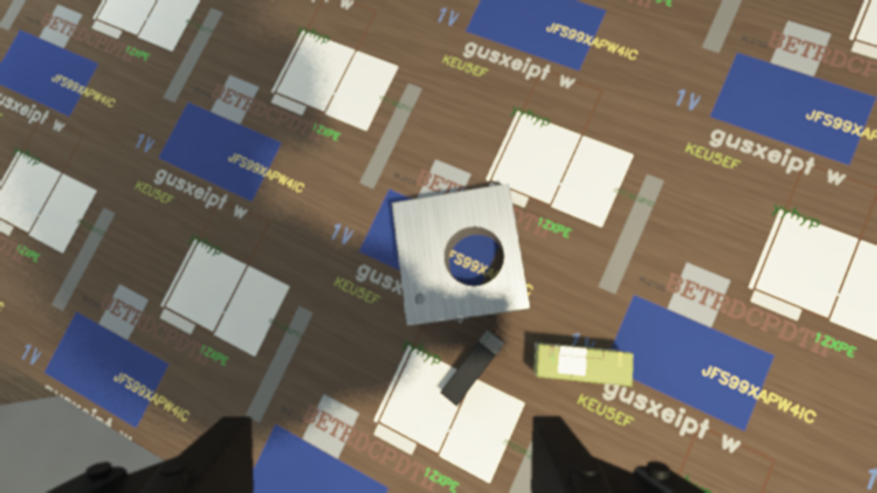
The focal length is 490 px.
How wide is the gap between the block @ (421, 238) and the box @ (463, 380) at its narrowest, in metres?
0.01 m.
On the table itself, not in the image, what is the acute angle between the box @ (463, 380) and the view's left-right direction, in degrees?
52°.
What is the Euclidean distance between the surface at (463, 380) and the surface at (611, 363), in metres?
0.09 m.
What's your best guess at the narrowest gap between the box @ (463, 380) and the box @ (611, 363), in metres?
0.02 m.
